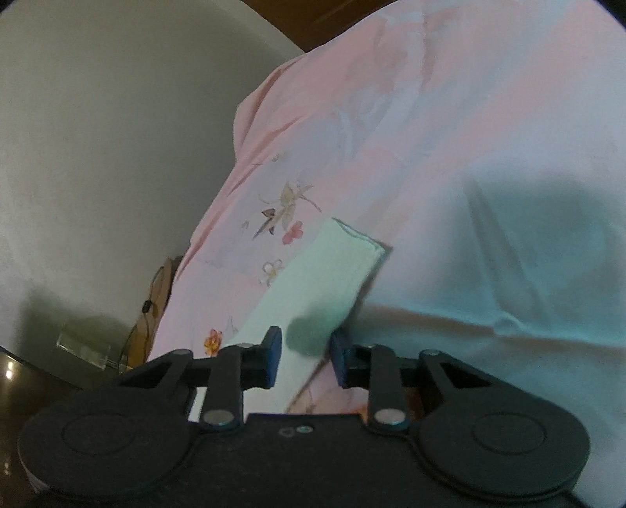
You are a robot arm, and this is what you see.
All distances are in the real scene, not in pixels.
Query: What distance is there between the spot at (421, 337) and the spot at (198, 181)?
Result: 110 centimetres.
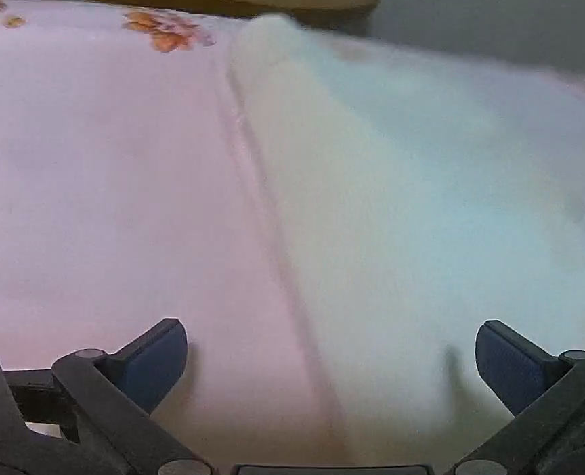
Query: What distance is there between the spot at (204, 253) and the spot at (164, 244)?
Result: 2 centimetres.
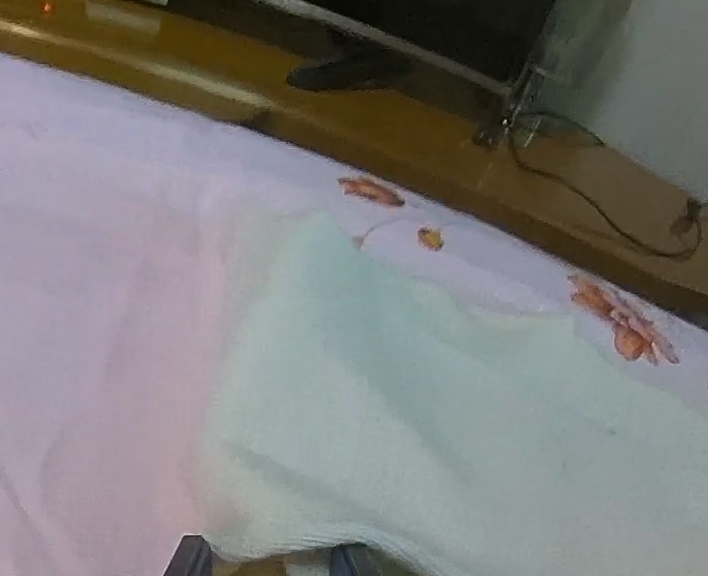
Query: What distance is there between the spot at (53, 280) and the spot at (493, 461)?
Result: 15 centimetres.
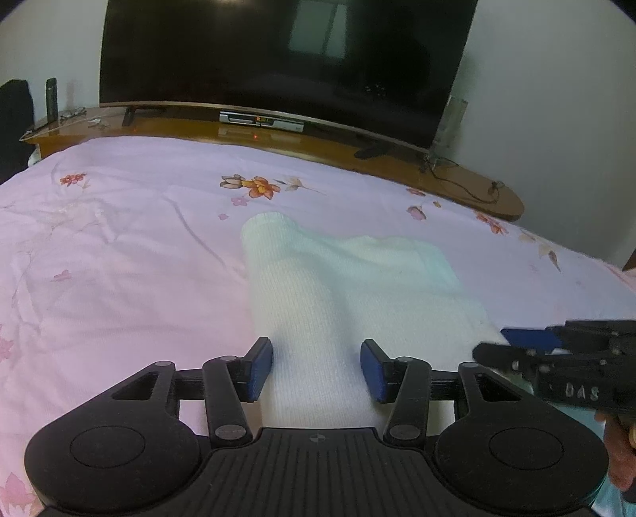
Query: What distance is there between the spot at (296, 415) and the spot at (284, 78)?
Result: 87 centimetres.
